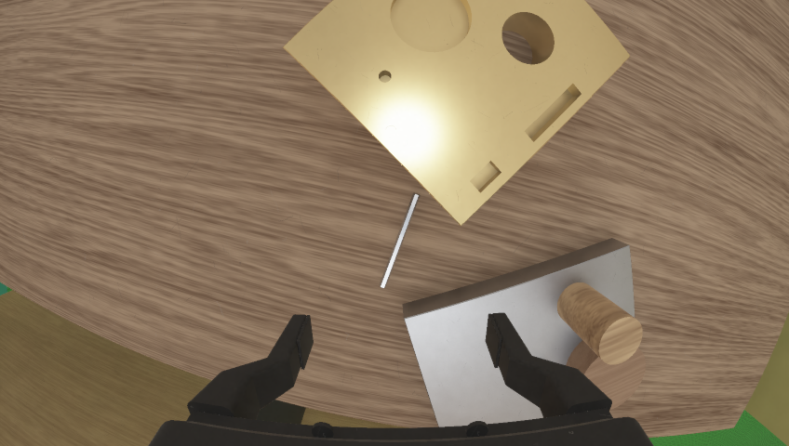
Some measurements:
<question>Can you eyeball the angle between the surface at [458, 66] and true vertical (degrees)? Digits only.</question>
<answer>90</answer>
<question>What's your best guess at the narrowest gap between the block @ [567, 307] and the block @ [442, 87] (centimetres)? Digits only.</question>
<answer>4</answer>
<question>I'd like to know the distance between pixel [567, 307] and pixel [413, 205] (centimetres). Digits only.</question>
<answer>10</answer>
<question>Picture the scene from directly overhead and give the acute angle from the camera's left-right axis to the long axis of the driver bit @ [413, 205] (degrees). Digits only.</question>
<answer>70</answer>
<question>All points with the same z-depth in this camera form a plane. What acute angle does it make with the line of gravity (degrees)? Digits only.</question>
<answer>80</answer>
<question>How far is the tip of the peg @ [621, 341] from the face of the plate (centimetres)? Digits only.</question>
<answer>5</answer>
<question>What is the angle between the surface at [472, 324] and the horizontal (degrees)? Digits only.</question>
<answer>0</answer>
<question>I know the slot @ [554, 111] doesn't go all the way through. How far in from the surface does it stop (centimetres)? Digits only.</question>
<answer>1</answer>
